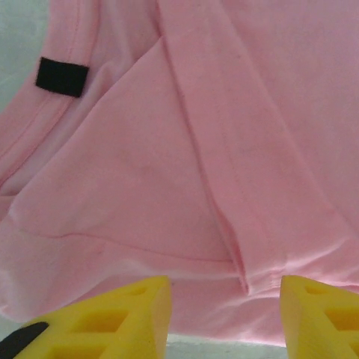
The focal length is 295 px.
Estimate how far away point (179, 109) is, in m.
0.16
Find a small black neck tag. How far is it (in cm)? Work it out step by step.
Position in the image: (61, 76)
Opposite edges: (58, 93), (64, 63)
Size in the image = sqrt((64 - 58)^2 + (93 - 63)^2) = 31 px
Actual size ≈ 1.5 cm
Depth = focal length * actual size / size in the image = 295 * 1.5 / 31 = 14.3 cm
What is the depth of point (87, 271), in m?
0.16
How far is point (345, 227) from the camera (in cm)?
18.4
